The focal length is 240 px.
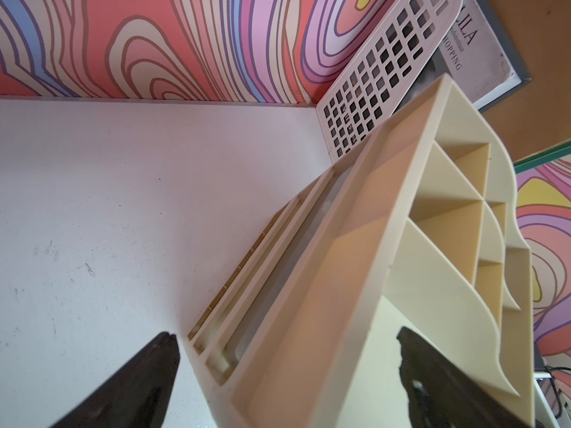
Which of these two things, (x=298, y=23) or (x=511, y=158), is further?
(x=298, y=23)

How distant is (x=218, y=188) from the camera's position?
0.364 metres

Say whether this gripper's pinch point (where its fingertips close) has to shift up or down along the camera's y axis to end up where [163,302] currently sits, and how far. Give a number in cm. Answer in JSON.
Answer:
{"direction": "down", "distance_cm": 5.2}

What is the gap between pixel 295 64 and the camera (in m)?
0.416

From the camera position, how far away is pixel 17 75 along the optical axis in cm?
27.8

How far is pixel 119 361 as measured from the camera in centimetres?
25.9

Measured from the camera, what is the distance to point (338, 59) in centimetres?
43.8

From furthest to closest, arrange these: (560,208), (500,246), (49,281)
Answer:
(560,208), (49,281), (500,246)

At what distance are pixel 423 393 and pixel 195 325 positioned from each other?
27.6 centimetres

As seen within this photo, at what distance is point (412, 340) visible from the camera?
0.088 m

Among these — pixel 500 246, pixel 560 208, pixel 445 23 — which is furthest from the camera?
pixel 560 208

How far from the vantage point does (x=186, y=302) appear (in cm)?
30.3

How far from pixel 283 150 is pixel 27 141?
34.1cm

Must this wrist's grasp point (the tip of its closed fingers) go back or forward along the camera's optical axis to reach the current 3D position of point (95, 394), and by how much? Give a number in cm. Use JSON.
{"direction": "back", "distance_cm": 3.1}

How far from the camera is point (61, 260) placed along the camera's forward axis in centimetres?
26.1

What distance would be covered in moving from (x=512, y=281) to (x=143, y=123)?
17.59 inches

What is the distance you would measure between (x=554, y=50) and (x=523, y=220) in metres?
0.510

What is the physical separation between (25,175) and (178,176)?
0.521 ft

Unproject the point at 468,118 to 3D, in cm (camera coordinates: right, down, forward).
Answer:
(11.4, -5.6, 14.9)

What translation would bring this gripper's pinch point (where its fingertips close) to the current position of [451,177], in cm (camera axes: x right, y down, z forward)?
(9.6, -6.9, 4.1)

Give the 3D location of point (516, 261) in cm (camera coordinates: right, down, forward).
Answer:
(18.5, 3.5, 19.2)

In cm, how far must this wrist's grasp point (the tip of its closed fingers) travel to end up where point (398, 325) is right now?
10.6

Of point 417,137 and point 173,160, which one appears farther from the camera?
point 173,160

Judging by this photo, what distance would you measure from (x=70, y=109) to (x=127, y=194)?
0.127m

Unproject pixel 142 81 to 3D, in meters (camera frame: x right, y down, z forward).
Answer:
(-0.207, -0.180, 0.343)

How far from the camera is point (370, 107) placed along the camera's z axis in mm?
388

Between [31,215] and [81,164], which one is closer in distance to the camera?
[31,215]
